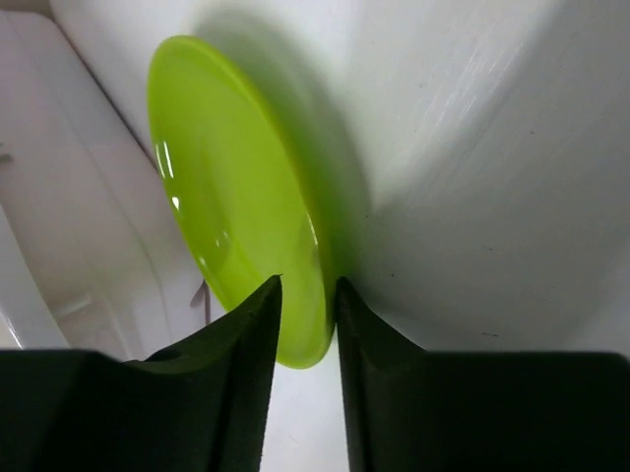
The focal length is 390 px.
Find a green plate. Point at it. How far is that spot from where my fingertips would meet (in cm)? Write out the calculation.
Where the fingertips would meet: pixel (308, 283), depth ≈ 14.9 cm
Green plate: pixel (234, 182), depth ≈ 17.9 cm
Forward = object depth − fingertip depth = 17.9 − 14.9 = 3.0 cm
Right of the fingertips ≈ -3.5 cm
Down from the fingertips ≈ -4.3 cm
Straight-line distance = √(forward² + right² + down²) = √(3.0² + (-3.5)² + (-4.3)²) = 6.3 cm
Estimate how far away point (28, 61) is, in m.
0.309
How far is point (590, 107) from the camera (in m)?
0.065
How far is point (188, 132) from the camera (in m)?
0.190
